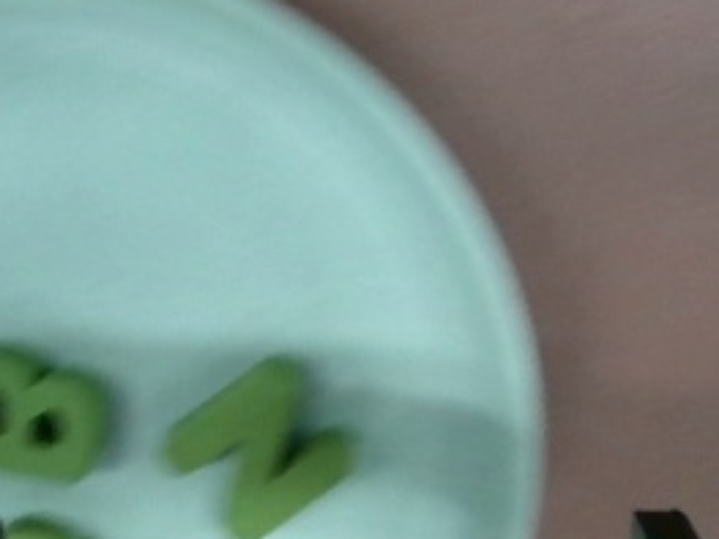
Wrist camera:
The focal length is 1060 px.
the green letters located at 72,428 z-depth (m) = 0.22
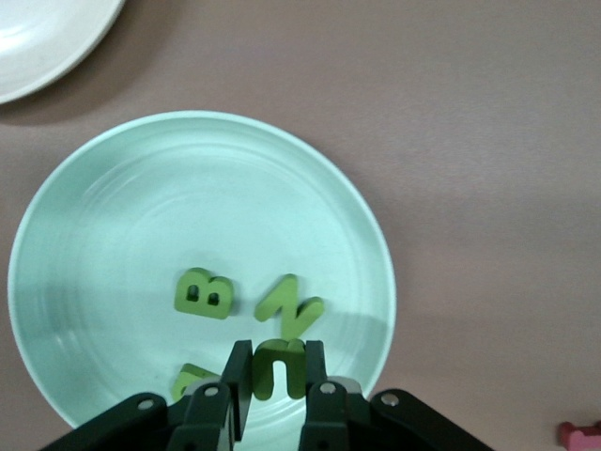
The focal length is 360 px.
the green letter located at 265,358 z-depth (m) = 0.14
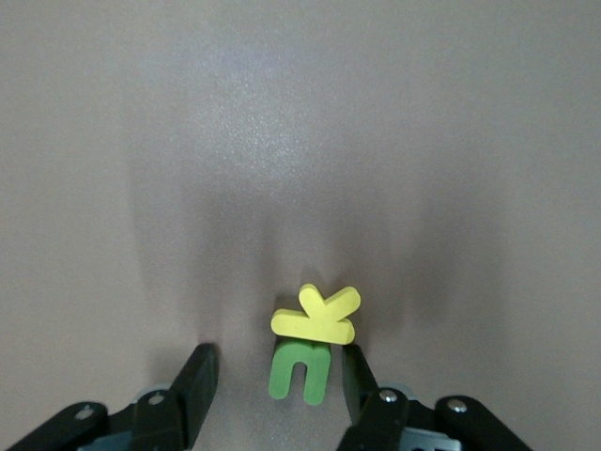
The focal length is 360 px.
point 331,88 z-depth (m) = 0.14
